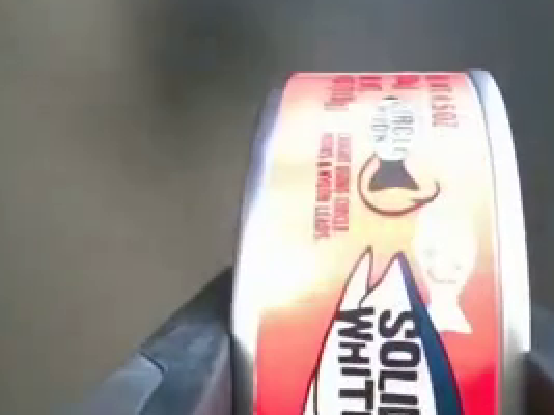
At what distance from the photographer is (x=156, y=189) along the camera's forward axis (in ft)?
0.740

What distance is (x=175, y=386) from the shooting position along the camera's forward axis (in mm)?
67

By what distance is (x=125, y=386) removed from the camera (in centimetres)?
6.8

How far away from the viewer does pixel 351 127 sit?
0.304ft

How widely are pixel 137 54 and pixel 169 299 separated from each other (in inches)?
3.40

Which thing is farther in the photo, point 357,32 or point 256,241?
point 357,32

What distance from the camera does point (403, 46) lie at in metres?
0.218

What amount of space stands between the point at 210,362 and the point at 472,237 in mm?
35

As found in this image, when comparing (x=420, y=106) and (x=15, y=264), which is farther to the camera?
(x=15, y=264)

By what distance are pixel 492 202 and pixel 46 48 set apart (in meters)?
0.202

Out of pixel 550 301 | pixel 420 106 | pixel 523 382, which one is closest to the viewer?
pixel 523 382

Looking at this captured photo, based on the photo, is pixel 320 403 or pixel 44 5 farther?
pixel 44 5

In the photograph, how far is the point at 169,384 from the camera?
0.068 m

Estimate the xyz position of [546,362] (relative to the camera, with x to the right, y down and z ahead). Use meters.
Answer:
(0.029, 0.017, 0.072)

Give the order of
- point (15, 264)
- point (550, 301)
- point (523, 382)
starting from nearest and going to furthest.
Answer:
point (523, 382), point (550, 301), point (15, 264)

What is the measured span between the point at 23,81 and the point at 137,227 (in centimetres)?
7.1

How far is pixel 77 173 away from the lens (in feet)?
0.761

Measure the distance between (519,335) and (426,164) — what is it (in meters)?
0.024

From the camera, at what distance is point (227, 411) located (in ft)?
0.248

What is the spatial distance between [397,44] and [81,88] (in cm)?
11.1

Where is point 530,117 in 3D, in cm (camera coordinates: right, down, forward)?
(7.9, -2.8, 20.7)

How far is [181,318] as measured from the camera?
8.5 centimetres

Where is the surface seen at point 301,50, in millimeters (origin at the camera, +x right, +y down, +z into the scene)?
(8, -53, 224)
